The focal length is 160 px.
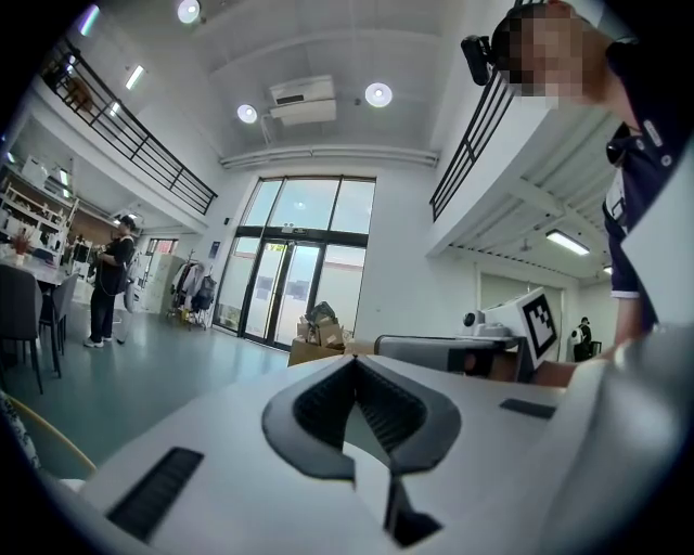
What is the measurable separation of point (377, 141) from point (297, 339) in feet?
16.421

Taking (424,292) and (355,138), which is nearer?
(424,292)

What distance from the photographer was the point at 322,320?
2.590 m

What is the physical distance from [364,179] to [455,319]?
3918 millimetres

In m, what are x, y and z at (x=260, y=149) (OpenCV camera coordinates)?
(-2.809, -4.075, 4.055)

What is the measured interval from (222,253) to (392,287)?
4.124 metres

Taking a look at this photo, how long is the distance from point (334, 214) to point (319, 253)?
3.408ft

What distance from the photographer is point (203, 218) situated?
349.9 cm

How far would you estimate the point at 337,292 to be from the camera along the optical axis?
11.063 feet

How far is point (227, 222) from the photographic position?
367.8 cm

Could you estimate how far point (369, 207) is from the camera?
3718 mm

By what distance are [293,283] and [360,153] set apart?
3.522 meters

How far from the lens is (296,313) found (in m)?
3.322

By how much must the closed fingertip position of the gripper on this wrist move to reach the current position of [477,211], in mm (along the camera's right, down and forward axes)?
(1483, -809, 1436)

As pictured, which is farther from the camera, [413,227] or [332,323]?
[413,227]

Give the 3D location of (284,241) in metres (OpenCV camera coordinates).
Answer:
(-1.546, -0.857, 3.733)

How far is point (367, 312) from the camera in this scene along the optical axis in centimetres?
296.3

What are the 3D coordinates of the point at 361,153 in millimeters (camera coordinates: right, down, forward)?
(305, -3036, 3461)

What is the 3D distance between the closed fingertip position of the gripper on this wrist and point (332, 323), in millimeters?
2590

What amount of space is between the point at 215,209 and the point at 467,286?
6.756 m

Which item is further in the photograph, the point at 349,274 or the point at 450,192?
the point at 349,274

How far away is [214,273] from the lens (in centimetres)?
333.1

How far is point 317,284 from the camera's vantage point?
343.8 centimetres

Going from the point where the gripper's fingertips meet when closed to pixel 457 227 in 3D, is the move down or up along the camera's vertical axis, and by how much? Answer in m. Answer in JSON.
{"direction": "up", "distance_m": 0.725}

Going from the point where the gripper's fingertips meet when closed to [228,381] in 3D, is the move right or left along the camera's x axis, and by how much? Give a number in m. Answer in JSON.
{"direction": "left", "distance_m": 1.495}
